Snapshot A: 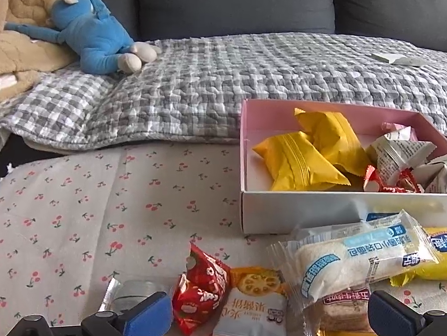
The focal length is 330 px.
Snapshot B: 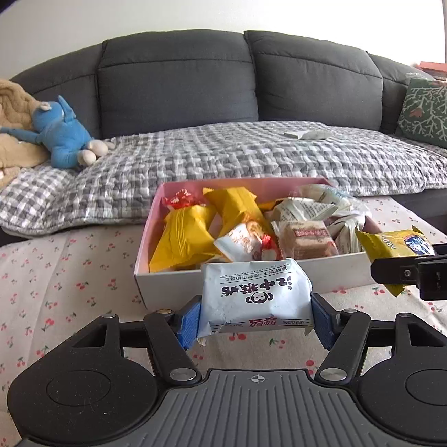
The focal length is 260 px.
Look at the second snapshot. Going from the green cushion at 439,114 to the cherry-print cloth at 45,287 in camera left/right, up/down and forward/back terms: 101.6 centimetres left, 58.2 centimetres down and 55.9 centimetres back.
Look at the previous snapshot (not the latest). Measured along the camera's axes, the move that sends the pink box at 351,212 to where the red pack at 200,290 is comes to 11.8 centimetres left, 5.3 centimetres down and 6.7 centimetres back.
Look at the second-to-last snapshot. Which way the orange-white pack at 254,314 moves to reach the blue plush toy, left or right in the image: left.
